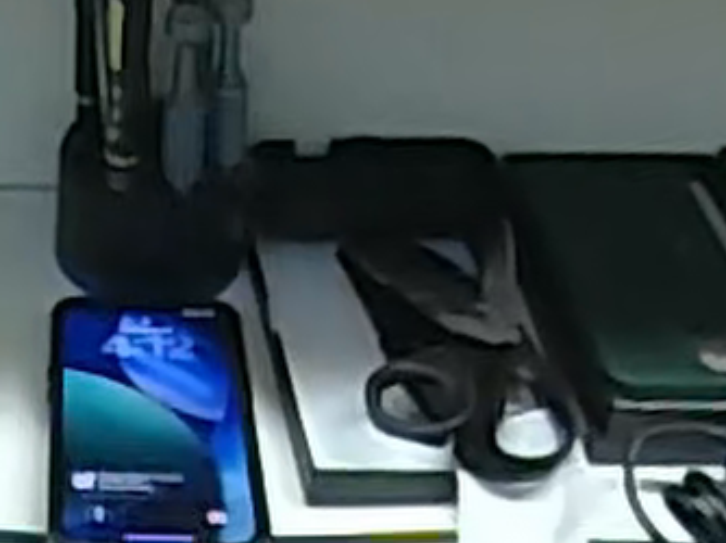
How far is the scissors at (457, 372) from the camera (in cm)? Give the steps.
Edges: (478, 235), (524, 492)
Physical span across the view: about 10.3 cm
Span in pixels = sqrt((524 - 478)^2 + (492 - 235)^2) = 261 px
Focal length: about 1720 px
Distance = focal length * physical span / span in pixels = 1720 * 10.3 / 261 = 67.9 cm
